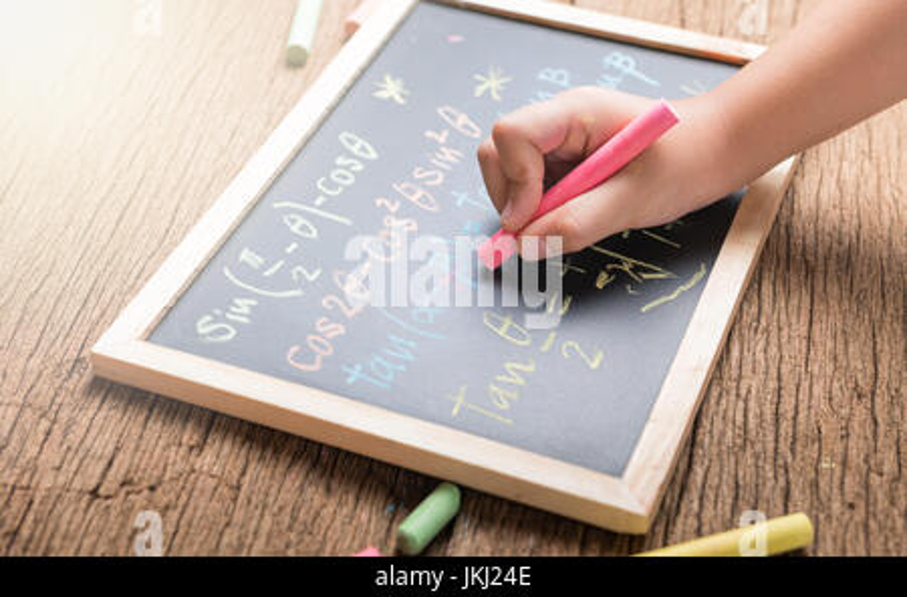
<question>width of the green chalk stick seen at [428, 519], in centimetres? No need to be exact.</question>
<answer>Just about 1 cm.</answer>
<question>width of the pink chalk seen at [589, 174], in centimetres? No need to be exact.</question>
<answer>Just about 1 cm.</answer>
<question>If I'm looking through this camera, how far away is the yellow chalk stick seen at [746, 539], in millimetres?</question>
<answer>That's 458 mm.</answer>
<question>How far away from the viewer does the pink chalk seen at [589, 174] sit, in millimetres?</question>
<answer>It's 523 mm away.</answer>
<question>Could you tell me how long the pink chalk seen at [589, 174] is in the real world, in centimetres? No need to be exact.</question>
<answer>8 cm.</answer>
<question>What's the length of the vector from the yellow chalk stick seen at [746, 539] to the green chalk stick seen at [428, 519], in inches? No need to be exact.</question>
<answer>I get 4 in.</answer>
